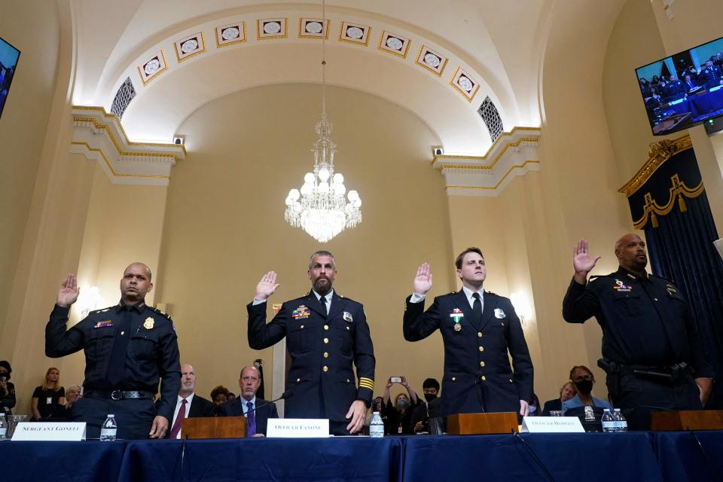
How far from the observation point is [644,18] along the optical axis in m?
7.07

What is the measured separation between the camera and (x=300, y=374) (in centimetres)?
288

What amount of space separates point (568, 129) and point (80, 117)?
22.0 feet

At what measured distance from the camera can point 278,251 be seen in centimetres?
827

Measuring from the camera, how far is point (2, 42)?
4383 millimetres

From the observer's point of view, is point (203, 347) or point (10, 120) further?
point (203, 347)

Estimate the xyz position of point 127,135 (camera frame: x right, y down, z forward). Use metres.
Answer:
(-3.66, -1.66, 8.52)

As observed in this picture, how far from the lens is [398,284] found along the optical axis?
8273 mm

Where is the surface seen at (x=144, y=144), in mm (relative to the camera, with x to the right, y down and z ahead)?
(-3286, -1469, 8266)

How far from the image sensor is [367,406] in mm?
2734

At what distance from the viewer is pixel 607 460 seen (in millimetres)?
1872

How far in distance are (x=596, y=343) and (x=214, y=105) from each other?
682 centimetres

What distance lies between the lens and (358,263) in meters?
8.34

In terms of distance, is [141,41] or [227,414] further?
[141,41]

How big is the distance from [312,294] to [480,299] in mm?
962

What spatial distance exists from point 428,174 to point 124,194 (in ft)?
15.5

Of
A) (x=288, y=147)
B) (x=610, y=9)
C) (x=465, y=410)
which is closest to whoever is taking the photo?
(x=465, y=410)

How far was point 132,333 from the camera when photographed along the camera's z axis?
9.39ft

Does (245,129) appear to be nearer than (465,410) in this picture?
No

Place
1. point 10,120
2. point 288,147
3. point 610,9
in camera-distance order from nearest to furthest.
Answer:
point 10,120 → point 610,9 → point 288,147

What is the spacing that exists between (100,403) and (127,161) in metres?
6.33

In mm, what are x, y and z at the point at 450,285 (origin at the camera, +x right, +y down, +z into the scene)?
(1356, 681, 8273)

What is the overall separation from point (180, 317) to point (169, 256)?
0.95 meters
